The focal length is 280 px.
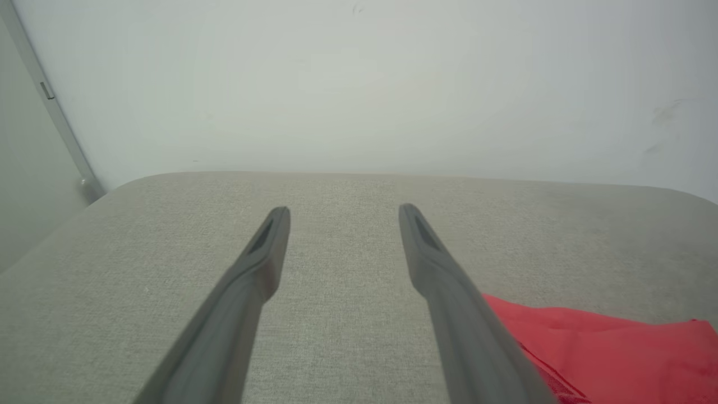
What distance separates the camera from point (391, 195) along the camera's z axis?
1.372 ft

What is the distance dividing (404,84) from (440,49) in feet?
0.310

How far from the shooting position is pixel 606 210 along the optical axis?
1.325 ft

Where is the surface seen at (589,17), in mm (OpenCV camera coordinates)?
(452, -338, 513)

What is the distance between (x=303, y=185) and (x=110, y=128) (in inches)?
21.82

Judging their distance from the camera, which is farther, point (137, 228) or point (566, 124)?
point (566, 124)

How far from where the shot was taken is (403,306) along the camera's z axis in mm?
249

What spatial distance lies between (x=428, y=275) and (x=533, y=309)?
233 mm

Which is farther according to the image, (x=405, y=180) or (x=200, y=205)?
(x=405, y=180)

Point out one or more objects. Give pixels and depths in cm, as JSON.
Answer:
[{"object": "garment", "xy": [606, 359], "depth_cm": 20.1}]

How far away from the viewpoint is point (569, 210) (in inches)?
15.63

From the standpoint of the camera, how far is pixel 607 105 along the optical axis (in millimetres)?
597

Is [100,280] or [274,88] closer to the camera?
[100,280]

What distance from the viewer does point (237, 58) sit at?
551 millimetres

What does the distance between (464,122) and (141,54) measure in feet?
2.293

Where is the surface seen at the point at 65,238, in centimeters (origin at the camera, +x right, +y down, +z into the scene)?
(-36.4, 5.9, 32.3)

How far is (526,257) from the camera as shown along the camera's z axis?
30.7 cm

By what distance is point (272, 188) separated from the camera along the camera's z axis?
430 mm
